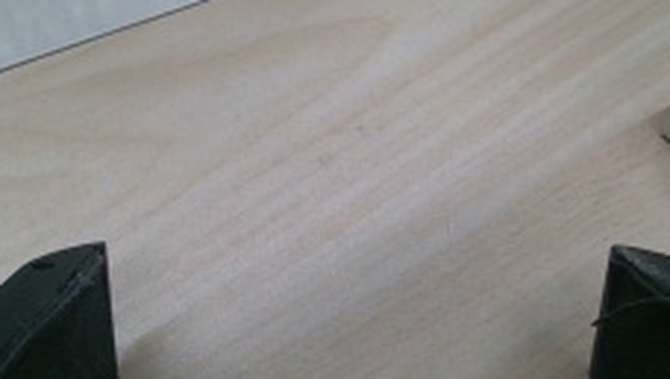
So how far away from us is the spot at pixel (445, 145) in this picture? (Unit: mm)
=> about 129 millimetres
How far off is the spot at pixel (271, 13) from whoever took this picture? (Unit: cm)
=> about 14.8 centimetres
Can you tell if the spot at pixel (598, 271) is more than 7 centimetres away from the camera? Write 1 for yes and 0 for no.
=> 1
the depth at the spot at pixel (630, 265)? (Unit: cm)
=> about 8.5 centimetres
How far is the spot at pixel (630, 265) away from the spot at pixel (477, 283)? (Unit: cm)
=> about 3.1 centimetres
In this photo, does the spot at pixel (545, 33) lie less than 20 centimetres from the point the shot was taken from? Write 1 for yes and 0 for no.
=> 1
